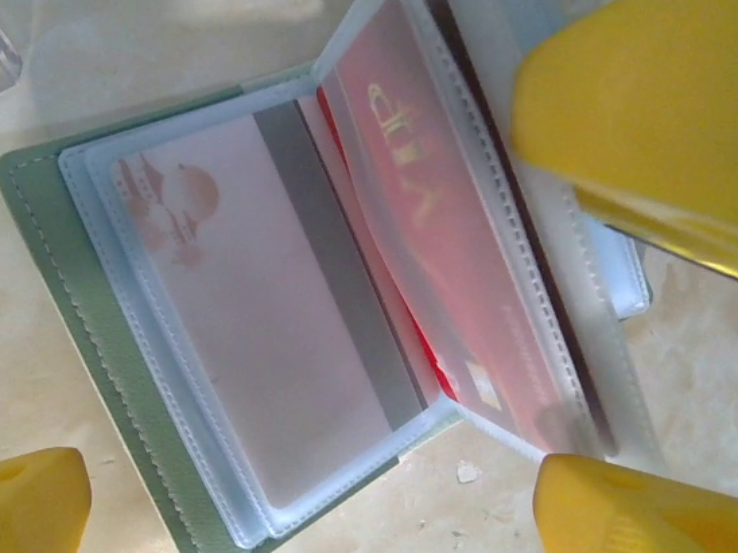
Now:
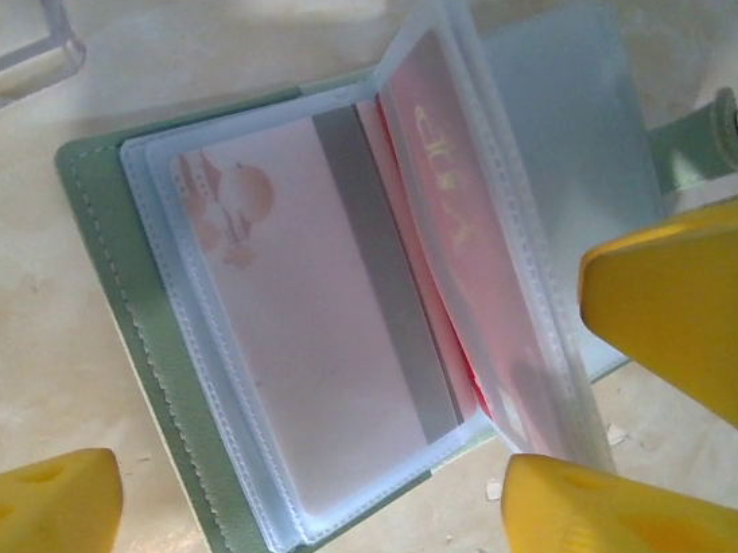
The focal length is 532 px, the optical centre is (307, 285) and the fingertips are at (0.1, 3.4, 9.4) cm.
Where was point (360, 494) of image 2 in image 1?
[326, 485]
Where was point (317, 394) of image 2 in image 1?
[274, 388]
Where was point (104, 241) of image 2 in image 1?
[49, 249]
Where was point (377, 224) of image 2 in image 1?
[326, 215]
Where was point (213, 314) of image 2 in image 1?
[163, 314]
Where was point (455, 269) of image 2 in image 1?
[415, 245]
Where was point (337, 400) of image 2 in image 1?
[295, 392]
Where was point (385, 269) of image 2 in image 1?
[336, 260]
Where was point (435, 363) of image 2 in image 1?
[393, 349]
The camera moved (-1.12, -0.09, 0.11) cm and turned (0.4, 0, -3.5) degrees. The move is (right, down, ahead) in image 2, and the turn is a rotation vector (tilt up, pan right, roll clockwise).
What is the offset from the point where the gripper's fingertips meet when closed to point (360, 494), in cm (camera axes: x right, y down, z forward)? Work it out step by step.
Match in image 1: (326, 485)
Lens distortion: small
Without the rotation = (326, 485) rotated by (-0.4, 0, 3.5) degrees = (314, 490)
Parallax in x = 314 − 360 = -46 px
Pixels from centre = 314 − 307 = 7 px
Depth = (focal length × move right − pixels from centre × move ahead) / parallax = (532 × (-1.12) − 7 × 0.11) / (-46) = (-595.84 − 0.77) / (-46) = -596.61 / (-46) = 13.0 cm
Right of the camera = (x − centre x) × depth / focal length = (360 − 307) × 13.0 / 532 = 1.3 cm
Down from the camera = (y − centre y) × depth / focal length = (494 − 285) × 13.0 / 532 = 5.1 cm
Offset = (right, down, depth) − fingertips = (1.3, 5.1, 13.0) − (0.1, 3.4, 9.4) = (1.2, 1.7, 3.6) cm
Between the fingers? no
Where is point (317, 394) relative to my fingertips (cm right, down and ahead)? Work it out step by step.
Match in image 1: (274, 388)
Lens distortion: small
Without the rotation = (274, 388) rotated by (-0.4, 0, 3.5) degrees = (268, 390)
Parallax in x = 268 − 317 = -49 px
Pixels from centre = 268 − 307 = -39 px
Depth = (focal length × move right − pixels from centre × move ahead) / parallax = (532 × (-1.12) − (-39) × 0.11) / (-49) = (-595.84 − (-4.29)) / (-49) = -591.55 / (-49) = 12.1 cm
Right of the camera = (x − centre x) × depth / focal length = (317 − 307) × 12.1 / 532 = 0.2 cm
Down from the camera = (y − centre y) × depth / focal length = (394 − 285) × 12.1 / 532 = 2.5 cm
Offset = (right, down, depth) − fingertips = (0.2, 2.5, 12.1) − (0.1, 3.4, 9.4) = (0.1, -0.9, 2.7) cm
Between the fingers? no
